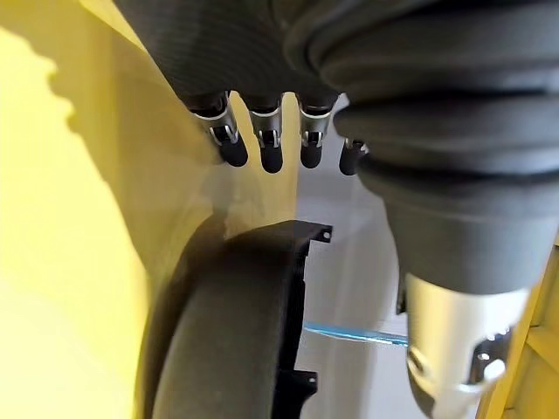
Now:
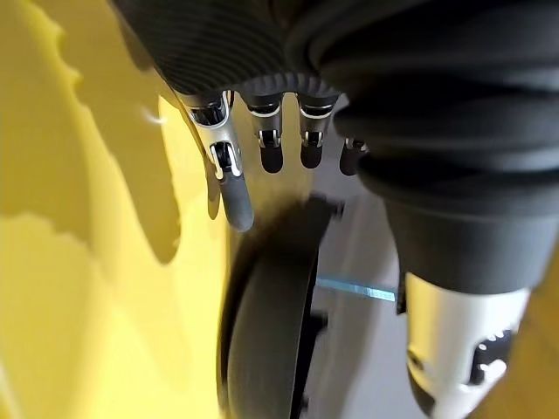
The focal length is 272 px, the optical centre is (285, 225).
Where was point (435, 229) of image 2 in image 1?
on the gripper
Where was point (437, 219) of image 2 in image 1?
on the gripper
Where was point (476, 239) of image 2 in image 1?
on the gripper
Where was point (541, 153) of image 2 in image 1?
on the gripper
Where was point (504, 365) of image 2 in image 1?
on the gripper
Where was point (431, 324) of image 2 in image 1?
on the gripper
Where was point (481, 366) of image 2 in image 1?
on the gripper
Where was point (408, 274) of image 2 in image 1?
on the gripper
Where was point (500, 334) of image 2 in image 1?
on the gripper
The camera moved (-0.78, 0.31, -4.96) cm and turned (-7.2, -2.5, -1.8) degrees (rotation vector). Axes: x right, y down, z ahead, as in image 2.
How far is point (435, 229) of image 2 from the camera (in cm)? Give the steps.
Same point in image 1: it moves with the camera, so can't triangulate
Depth ≈ 5.8 cm
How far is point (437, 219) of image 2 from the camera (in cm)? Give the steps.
Same point in image 1: it moves with the camera, so can't triangulate
Depth ≈ 5.7 cm
